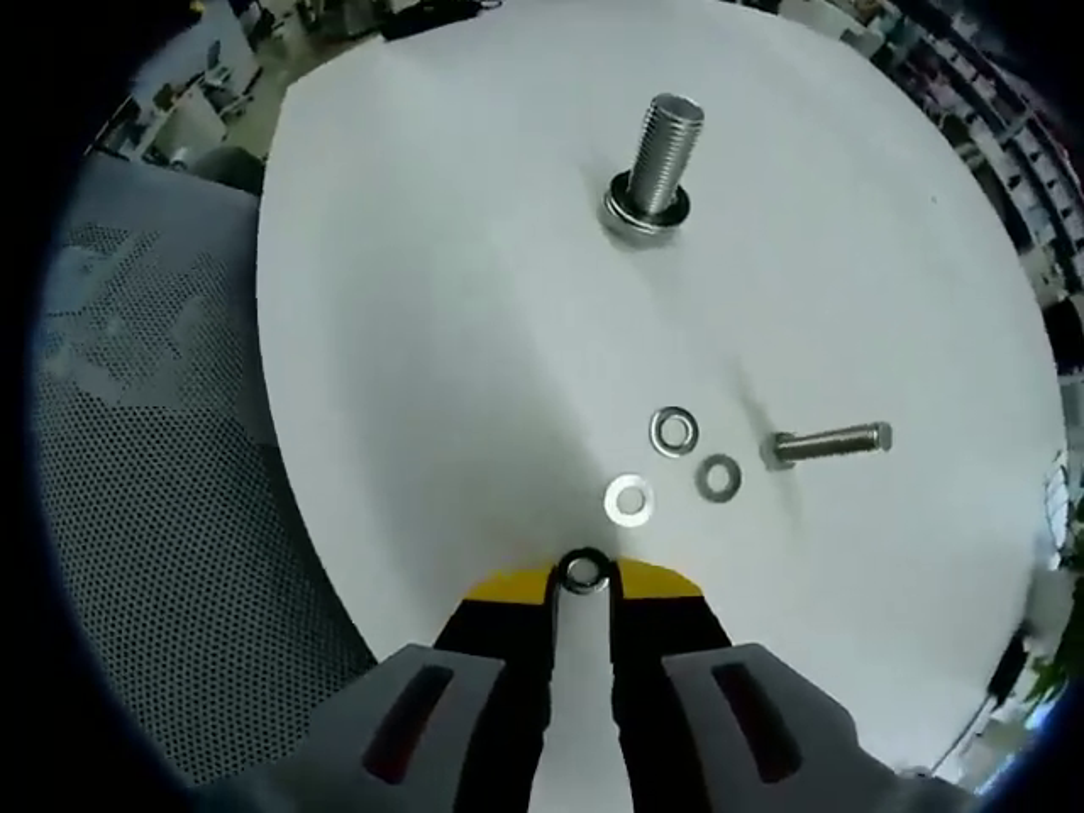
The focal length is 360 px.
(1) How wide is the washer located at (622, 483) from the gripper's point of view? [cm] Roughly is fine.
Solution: 2 centimeters
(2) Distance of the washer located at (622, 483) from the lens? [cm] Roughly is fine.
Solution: 13 centimeters
